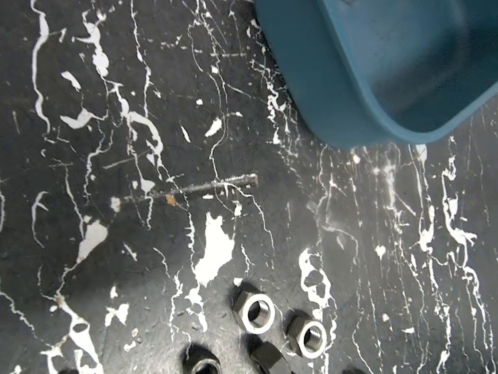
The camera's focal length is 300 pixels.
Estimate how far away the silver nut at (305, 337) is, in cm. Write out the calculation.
Real span ≈ 2.8 cm
Opposite edges: (287, 332), (326, 343)
Span in the image = sqrt((326 - 287)^2 + (343 - 332)^2) = 41 px
Distance from the camera = focal length * real span / span in the image = 300 * 2.8 / 41 = 20.5 cm
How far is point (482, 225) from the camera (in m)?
0.294
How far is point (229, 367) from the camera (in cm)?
19.1
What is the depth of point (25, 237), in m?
0.153
